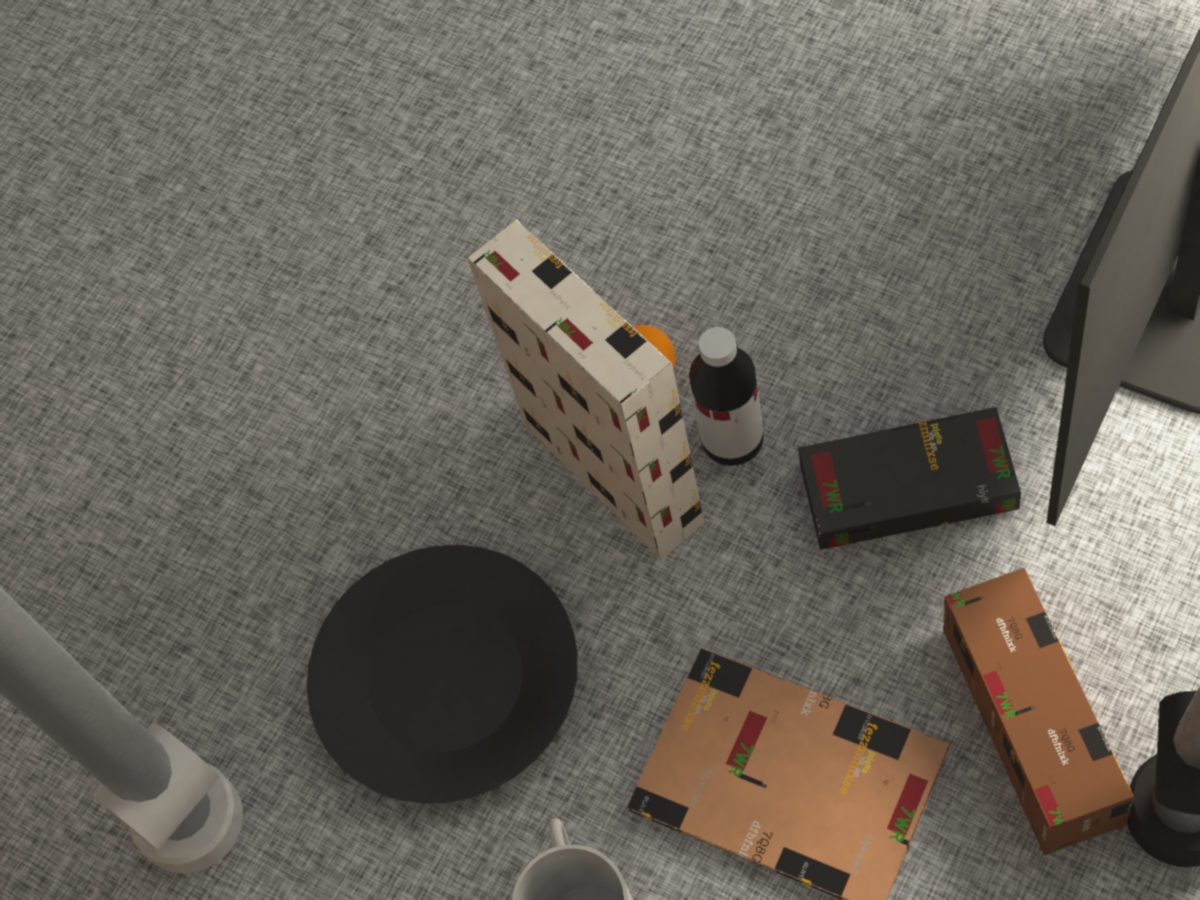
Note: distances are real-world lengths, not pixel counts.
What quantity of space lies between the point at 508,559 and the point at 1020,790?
1.561 ft

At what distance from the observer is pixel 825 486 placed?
70.99 inches

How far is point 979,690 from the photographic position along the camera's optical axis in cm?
169.4

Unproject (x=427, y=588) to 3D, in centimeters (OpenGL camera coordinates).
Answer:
(-15.1, -12.1, -183.6)

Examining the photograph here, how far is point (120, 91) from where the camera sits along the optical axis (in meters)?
2.15

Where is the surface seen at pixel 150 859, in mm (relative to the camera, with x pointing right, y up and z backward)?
(-373, -340, -1747)

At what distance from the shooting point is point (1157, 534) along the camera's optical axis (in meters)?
1.78

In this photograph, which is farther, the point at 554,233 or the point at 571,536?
the point at 554,233

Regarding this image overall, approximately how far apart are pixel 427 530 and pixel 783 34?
24.34 inches

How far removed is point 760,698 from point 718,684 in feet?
0.12

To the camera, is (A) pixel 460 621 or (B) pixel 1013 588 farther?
(A) pixel 460 621

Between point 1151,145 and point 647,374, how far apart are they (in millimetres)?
404

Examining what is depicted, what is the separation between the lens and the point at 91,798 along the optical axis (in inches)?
70.78

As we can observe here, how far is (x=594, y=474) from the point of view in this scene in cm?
181.3

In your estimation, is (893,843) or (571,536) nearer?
(893,843)

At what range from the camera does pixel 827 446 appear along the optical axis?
5.972ft

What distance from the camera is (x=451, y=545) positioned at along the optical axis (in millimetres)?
1841

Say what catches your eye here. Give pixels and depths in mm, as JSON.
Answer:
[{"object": "plate", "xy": [442, 674], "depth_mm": 1803}, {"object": "book", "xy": [789, 779], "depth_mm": 1714}]
